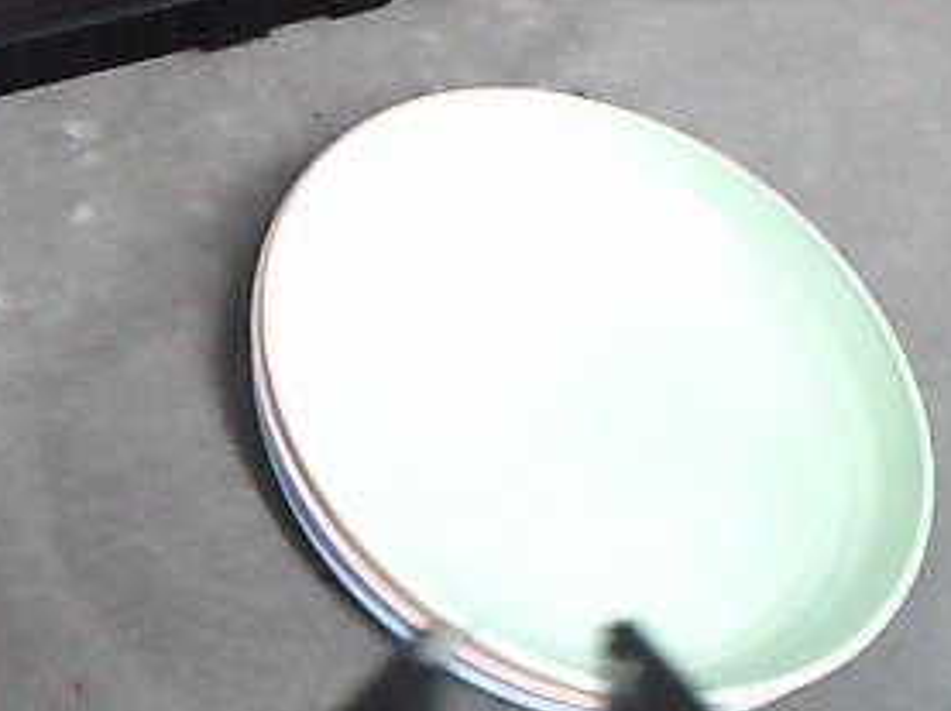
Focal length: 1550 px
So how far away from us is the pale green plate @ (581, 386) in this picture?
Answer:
The pale green plate @ (581, 386) sits about 47.3 cm away.
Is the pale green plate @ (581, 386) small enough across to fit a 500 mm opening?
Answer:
Yes.
